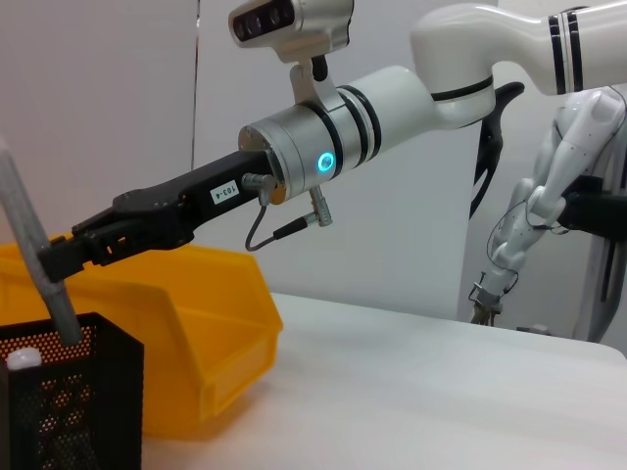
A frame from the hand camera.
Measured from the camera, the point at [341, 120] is 41.4 centimetres away.
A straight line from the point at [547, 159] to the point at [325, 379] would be 168.6 centimetres long.
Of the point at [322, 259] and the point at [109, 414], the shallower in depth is the point at [109, 414].
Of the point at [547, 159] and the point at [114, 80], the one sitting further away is the point at [547, 159].
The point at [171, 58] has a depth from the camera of 79.5 centimetres.
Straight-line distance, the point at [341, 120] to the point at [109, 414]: 23.7 centimetres.
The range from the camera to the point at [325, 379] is 57.3 centimetres.
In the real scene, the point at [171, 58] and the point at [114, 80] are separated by 8.5 centimetres, point to point.
